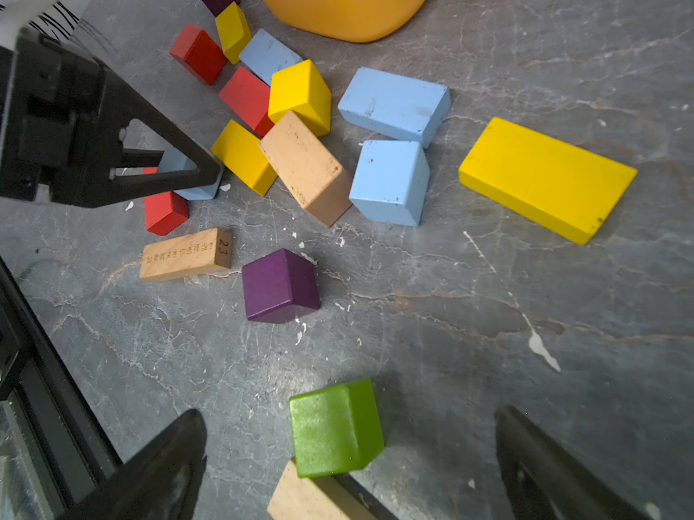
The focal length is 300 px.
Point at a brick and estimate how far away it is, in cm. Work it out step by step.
Location: (393, 106)
Edge pixels: (345, 92), (443, 118)
Apparent size = sqrt((443 - 345)^2 + (118 - 92)^2) = 101 px
Physical size ≈ 6.2 cm
Distance = focal length * physical size / apparent size = 300 * 6.2 / 101 = 18.4 cm
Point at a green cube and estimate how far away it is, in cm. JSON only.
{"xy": [335, 427], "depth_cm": 12.2}
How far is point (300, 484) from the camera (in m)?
0.137
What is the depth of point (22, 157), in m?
0.129
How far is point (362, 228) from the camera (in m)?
0.173
